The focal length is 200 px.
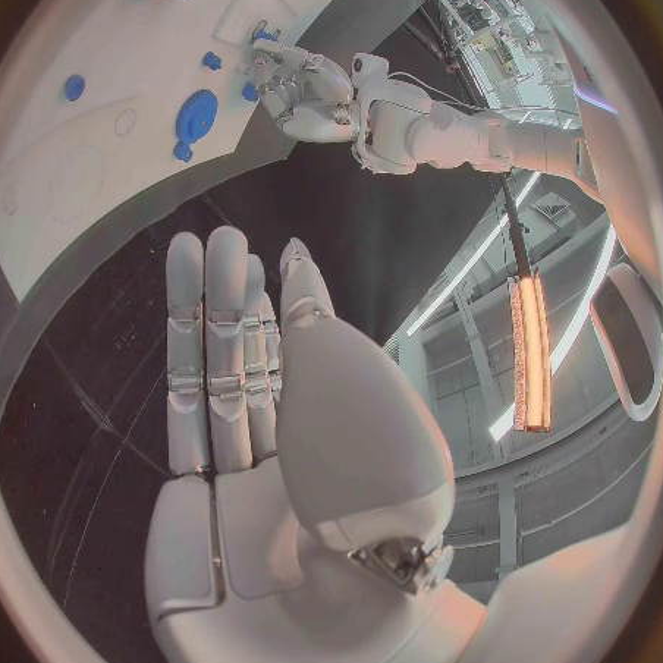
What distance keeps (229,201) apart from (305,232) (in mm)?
425

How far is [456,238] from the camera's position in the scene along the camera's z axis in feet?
3.869

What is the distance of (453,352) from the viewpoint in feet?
8.681

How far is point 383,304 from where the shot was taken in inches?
53.58

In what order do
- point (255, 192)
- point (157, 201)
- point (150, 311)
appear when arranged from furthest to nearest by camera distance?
point (255, 192)
point (150, 311)
point (157, 201)

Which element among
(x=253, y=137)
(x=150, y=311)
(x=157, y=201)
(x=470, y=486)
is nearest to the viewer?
(x=157, y=201)

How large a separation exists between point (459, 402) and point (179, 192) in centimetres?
312.0

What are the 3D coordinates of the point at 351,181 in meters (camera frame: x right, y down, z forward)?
(0.112, -0.631, 0.928)

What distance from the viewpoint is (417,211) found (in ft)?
3.484

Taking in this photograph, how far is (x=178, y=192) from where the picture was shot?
0.240 metres

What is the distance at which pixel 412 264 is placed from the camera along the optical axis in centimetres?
123.7

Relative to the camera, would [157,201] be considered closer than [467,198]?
Yes

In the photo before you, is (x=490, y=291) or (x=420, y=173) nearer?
(x=420, y=173)

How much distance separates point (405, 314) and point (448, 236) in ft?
1.775

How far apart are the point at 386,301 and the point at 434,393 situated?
1964mm

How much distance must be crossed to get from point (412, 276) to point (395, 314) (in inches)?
10.32

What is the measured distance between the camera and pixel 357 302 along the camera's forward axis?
132.4cm

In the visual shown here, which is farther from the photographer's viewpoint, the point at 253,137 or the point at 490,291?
the point at 490,291

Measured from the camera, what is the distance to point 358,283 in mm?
1252

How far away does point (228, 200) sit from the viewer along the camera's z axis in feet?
2.655

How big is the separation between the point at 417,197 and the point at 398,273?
409 millimetres

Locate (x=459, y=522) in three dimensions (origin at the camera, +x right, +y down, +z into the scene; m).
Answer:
(1.413, 1.630, 1.501)

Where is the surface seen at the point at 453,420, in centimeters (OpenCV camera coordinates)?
(168.3, 95.9, 232.9)
